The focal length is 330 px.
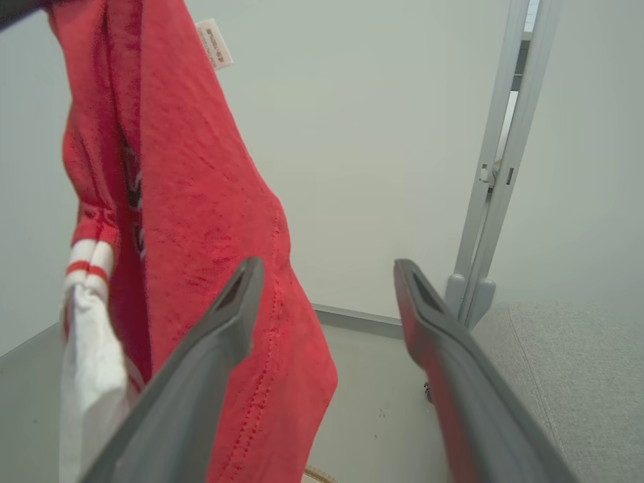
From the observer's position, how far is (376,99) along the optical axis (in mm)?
706

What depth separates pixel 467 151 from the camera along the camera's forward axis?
0.701m

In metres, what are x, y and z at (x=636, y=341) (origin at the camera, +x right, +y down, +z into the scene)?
(0.377, 0.120, 0.388)

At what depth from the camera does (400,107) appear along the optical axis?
701 mm

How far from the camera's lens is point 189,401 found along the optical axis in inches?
2.56

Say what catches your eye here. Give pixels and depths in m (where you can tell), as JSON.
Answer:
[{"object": "seat", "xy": [591, 368], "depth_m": 0.357}, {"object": "red cloth", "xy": [202, 202]}]

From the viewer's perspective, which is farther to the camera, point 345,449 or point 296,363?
point 345,449

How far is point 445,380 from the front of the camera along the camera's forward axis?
0.234ft

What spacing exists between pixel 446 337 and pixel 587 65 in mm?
774

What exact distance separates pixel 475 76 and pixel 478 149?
14.3 centimetres

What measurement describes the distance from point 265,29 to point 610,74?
26.69 inches

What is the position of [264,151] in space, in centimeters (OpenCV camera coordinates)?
(-14.2, -22.0, 80.6)

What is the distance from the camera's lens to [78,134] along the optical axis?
0.380ft

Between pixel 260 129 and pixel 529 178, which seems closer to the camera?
pixel 529 178

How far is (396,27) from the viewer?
64.9cm

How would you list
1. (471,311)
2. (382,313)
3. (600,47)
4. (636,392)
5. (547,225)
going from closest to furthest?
(636,392), (600,47), (547,225), (471,311), (382,313)

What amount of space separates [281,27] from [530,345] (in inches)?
29.18

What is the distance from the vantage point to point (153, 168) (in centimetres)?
11.6
